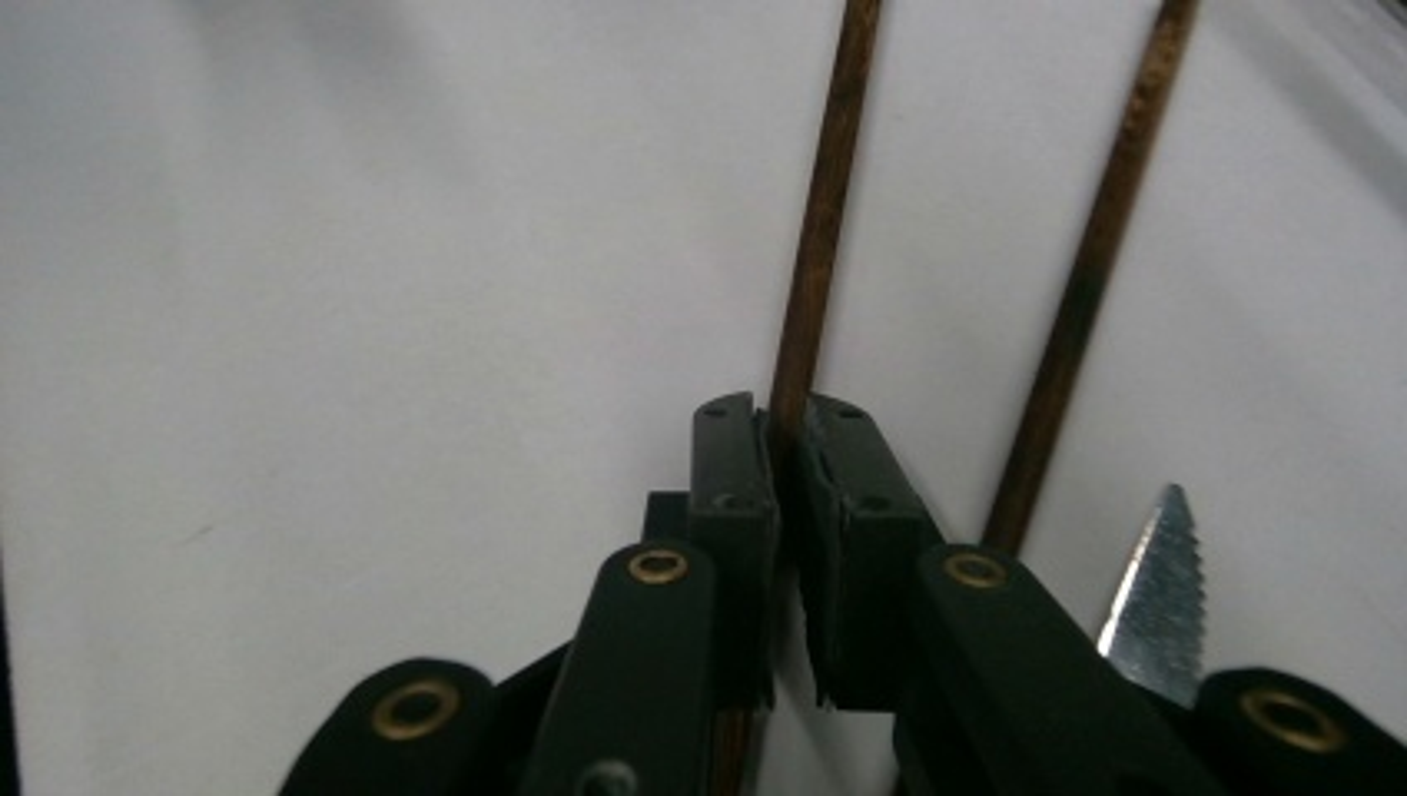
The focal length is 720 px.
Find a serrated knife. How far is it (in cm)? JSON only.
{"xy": [1156, 582], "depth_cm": 10.4}
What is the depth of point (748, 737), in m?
0.10
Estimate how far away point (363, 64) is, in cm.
15.0
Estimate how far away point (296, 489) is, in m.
0.12
